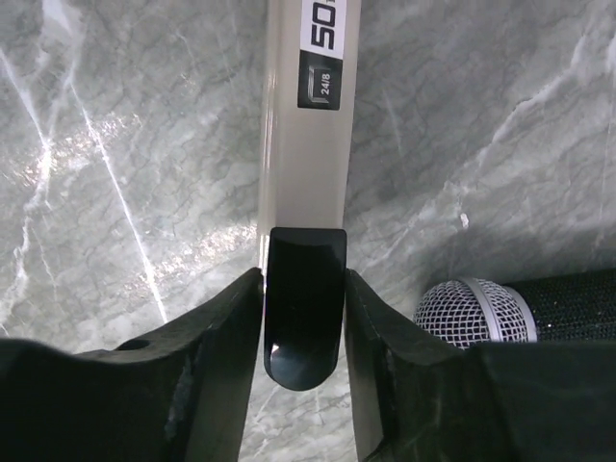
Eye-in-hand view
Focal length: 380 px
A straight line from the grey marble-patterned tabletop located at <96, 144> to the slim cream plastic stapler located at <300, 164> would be 95 mm long.
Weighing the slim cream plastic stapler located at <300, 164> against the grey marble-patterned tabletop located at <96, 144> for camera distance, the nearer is the slim cream plastic stapler.
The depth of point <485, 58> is 153 mm.
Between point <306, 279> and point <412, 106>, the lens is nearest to point <306, 279>.
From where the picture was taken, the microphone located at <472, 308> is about 161 mm away.
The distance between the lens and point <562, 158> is 174 mm.
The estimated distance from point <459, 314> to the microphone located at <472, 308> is 6 mm.
